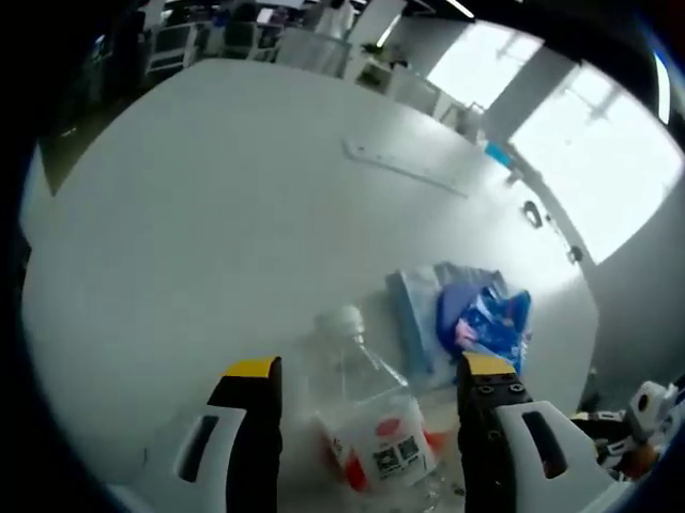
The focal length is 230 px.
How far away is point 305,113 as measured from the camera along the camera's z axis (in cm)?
34.0

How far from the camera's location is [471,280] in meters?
0.26

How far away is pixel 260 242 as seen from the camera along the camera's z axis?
17.6cm

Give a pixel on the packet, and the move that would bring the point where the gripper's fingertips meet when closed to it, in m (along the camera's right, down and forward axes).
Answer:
(461,319), offset (0.102, 0.007, 0.084)

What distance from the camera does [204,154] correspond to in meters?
0.19

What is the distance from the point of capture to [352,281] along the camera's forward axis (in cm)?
19.6

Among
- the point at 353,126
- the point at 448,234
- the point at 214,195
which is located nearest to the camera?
the point at 214,195

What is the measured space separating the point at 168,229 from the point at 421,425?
0.23 metres

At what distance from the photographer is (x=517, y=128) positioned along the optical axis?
190.9 centimetres

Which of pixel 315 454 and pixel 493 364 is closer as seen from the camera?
pixel 493 364

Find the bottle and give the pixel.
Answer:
(369, 412)

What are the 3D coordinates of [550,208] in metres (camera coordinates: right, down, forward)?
(1.953, -0.551, 1.720)

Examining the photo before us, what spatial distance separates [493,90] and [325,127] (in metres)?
3.31

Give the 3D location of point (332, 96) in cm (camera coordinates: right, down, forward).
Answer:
(-7.6, -41.4, 45.8)

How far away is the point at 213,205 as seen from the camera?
17.1 cm

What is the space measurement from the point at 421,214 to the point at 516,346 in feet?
0.69

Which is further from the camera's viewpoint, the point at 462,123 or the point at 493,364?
the point at 462,123

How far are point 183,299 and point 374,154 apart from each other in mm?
337

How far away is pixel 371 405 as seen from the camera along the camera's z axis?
9.7cm
